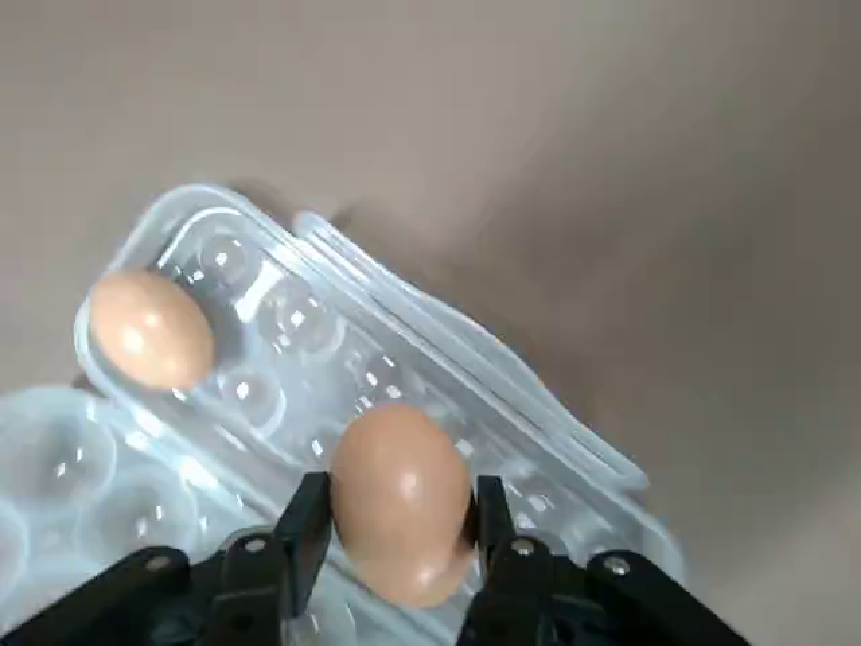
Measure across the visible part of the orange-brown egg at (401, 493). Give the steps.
True span ~ 5.4 cm
Endpoints: (394, 405), (410, 607)
Apparent span = sqrt((410 - 394)**2 + (607 - 405)**2) = 203 px
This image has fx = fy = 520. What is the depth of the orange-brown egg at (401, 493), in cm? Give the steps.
Depth = focal length * true span / apparent span = 520 * 5.4 / 203 = 13.8 cm
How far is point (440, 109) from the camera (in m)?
0.245
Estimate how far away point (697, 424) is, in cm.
26.5
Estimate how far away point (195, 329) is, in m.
0.230
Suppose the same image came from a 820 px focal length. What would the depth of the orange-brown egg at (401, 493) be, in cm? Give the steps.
Depth = focal length * true span / apparent span = 820 * 5.4 / 203 = 21.8 cm
